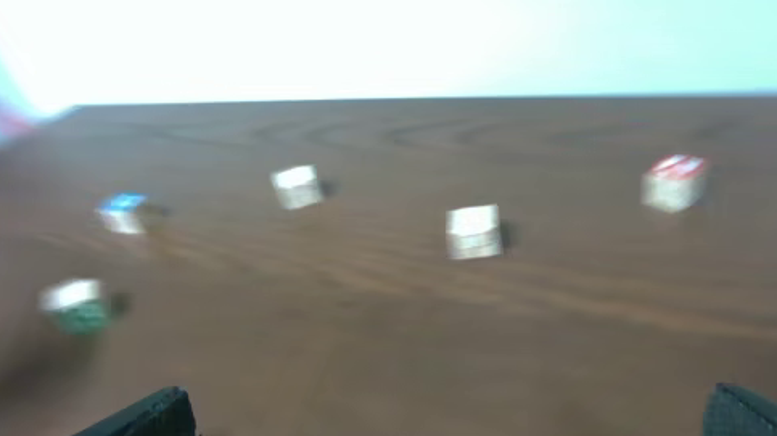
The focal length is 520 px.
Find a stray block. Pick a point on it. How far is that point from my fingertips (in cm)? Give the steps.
Where the fingertips would meet: pixel (439, 427), depth ≈ 9.5 cm
Stray block: pixel (76, 304), depth ≈ 40.8 cm
Forward = object depth - fingertip depth = 40.8 - 9.5 = 31.3 cm
Right of the fingertips ≈ -28.7 cm
Down from the fingertips ≈ 2.0 cm
Straight-line distance = √(forward² + right² + down²) = √(31.3² + (-28.7)² + 2.0²) = 42.5 cm
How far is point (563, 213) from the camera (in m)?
0.437
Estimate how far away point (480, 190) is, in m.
0.485
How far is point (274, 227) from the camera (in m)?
0.497
